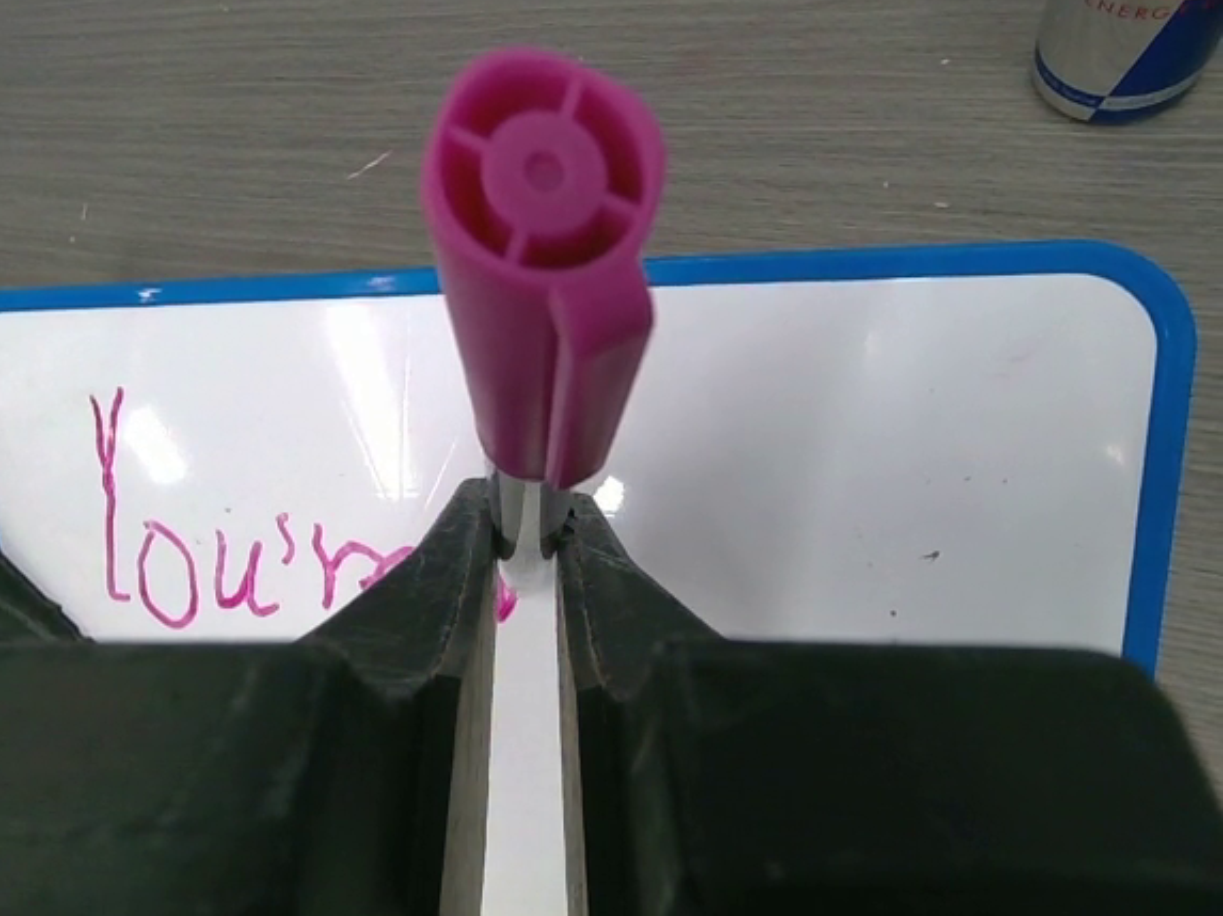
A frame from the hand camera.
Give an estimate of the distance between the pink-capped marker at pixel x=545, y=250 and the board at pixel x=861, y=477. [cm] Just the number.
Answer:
13.3
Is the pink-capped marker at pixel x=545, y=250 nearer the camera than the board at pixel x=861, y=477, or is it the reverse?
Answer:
pink-capped marker
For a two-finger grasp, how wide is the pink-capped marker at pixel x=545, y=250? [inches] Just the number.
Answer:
0.5
